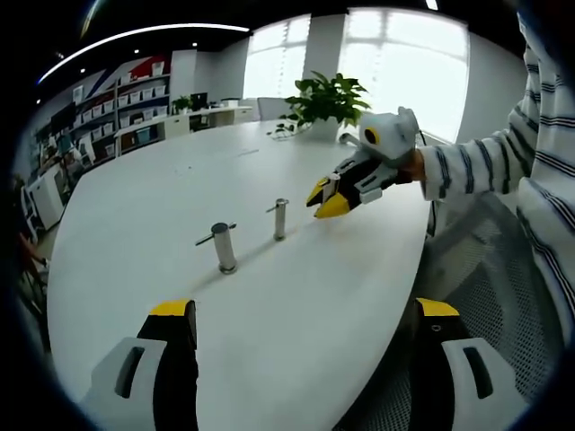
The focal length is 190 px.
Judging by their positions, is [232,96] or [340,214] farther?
[232,96]

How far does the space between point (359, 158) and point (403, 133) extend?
8.6 cm

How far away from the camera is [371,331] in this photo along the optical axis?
178 millimetres

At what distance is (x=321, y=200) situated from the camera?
0.286 metres

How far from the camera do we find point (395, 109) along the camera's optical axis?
6.449 feet

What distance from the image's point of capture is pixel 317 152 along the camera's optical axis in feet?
2.260

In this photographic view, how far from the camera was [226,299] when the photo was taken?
19.3 centimetres

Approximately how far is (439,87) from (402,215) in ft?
7.963

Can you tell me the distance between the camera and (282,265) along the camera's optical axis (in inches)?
9.70

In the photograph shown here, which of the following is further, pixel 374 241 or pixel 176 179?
pixel 176 179

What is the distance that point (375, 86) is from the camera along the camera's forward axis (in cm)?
196.0

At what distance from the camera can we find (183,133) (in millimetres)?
2251

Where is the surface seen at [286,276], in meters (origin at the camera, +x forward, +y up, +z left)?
(0.233, -0.070, 0.019)

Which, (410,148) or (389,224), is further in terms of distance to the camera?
(389,224)

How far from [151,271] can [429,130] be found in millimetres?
2720

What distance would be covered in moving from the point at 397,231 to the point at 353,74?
2.753 metres

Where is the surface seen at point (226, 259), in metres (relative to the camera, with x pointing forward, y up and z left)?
(0.211, -0.047, 0.088)

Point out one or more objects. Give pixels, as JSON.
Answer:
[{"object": "striped sleeve", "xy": [476, 165]}]
